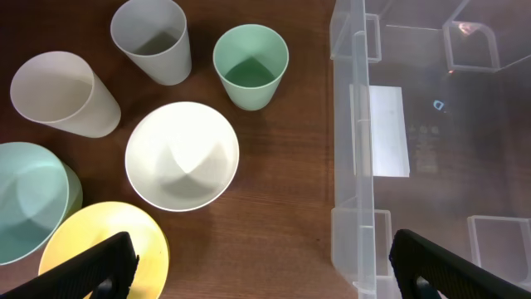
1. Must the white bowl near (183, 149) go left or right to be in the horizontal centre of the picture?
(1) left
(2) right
(2)
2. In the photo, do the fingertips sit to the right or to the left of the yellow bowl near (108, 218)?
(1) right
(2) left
(1)
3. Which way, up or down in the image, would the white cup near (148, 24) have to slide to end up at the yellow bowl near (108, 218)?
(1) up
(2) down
(2)
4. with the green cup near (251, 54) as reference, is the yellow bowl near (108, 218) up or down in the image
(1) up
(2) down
(2)
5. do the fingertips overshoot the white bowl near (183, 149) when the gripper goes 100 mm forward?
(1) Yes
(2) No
(2)
